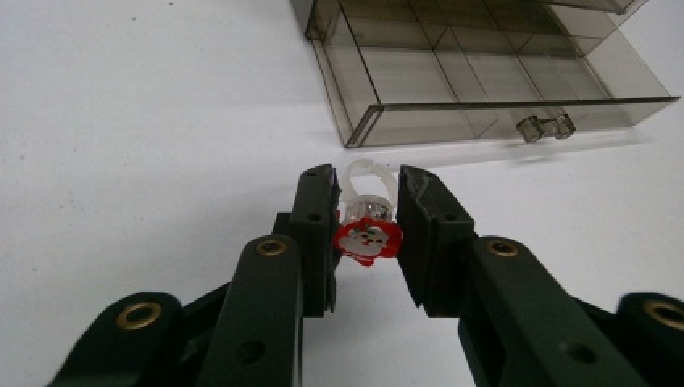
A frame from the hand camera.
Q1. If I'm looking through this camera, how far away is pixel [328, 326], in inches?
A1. From where the picture was taken, pixel [328, 326] is about 4.8 inches away.

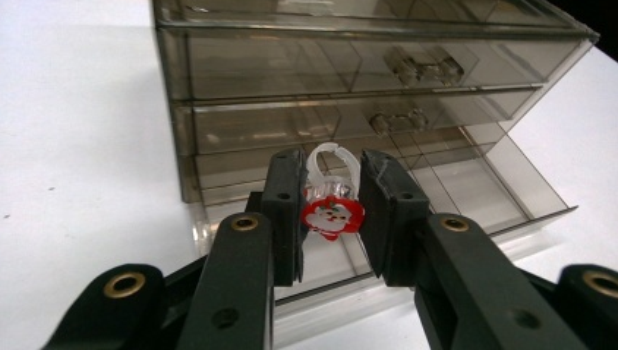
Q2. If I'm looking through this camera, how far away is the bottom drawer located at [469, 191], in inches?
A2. From where the picture was taken, the bottom drawer located at [469, 191] is about 9.1 inches away.

